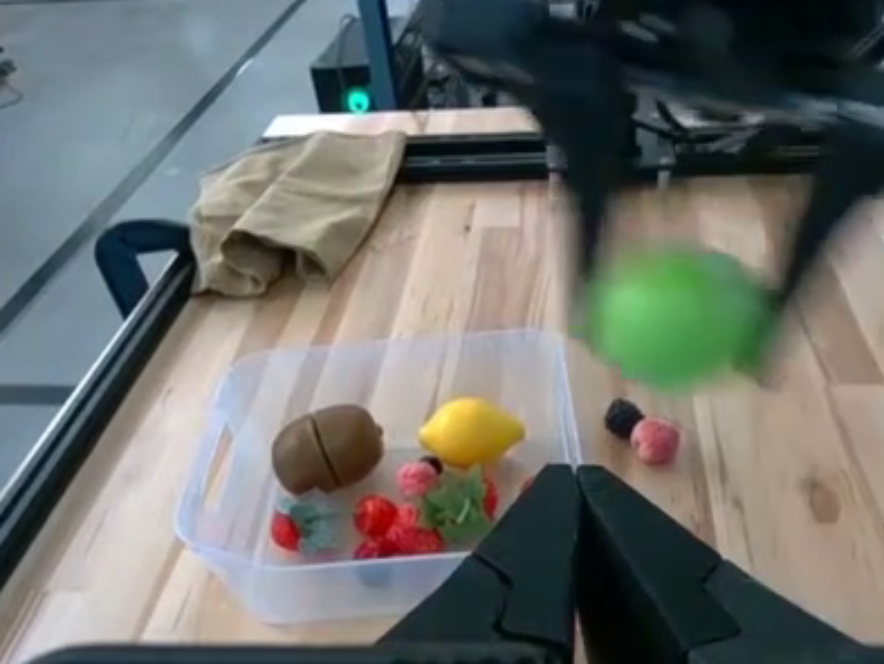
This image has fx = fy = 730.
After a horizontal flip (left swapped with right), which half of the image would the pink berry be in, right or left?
left
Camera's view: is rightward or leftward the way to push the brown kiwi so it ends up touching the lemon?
rightward
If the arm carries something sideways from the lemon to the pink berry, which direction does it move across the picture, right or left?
right
